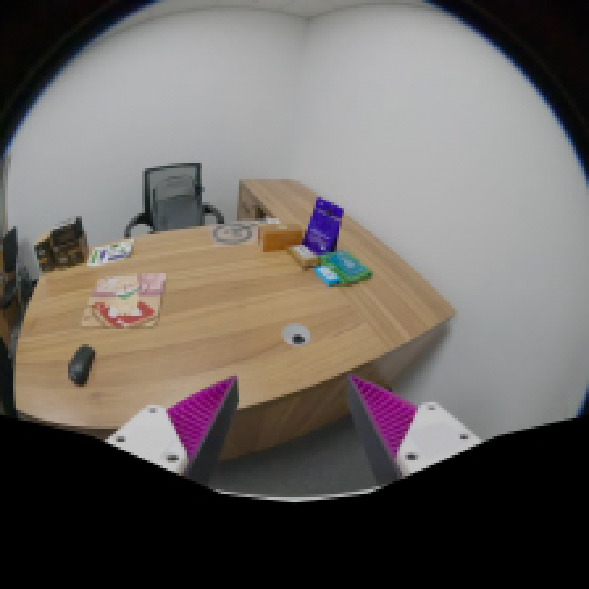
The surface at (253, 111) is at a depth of 1420 mm.
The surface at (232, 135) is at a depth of 1499 mm.
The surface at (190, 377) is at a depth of 406 mm.
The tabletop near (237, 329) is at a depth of 525 mm.
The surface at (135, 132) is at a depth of 1069 mm.
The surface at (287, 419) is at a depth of 595 mm.
